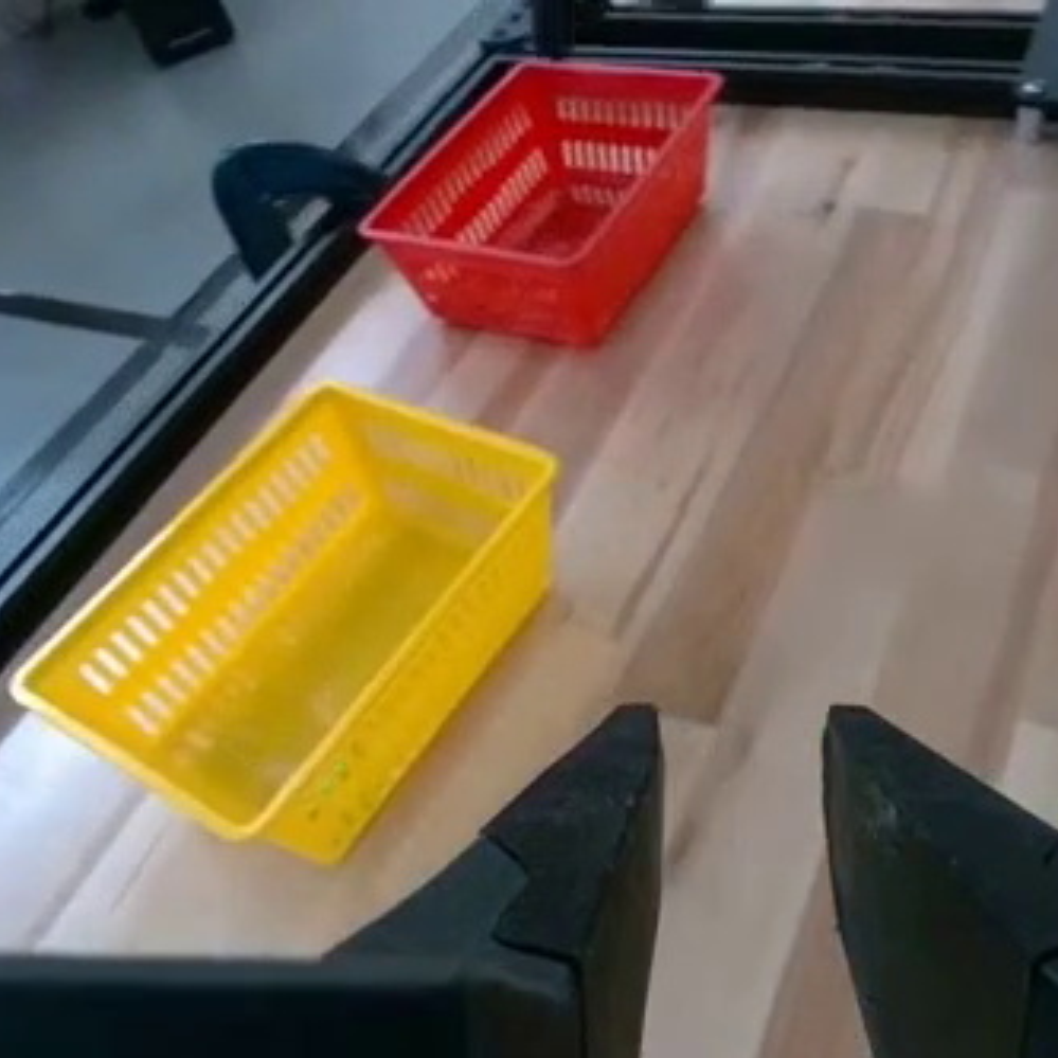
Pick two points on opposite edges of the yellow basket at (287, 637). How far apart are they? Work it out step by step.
Physical size ≈ 11.6 cm
Opposite edges: (192, 505), (456, 710)
Apparent size = √((456 − 192)² + (710 − 505)²) = 334 px
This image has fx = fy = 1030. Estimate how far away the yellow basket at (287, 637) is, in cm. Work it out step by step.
Depth = focal length × physical size ÷ apparent size = 1030 × 11.6 ÷ 334 = 35.8 cm
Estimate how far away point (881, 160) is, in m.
0.521
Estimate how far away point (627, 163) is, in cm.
53.0
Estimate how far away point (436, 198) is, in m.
0.486
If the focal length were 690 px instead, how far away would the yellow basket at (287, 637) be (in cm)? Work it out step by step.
Depth = focal length × physical size ÷ apparent size = 690 × 11.6 ÷ 334 = 24.0 cm
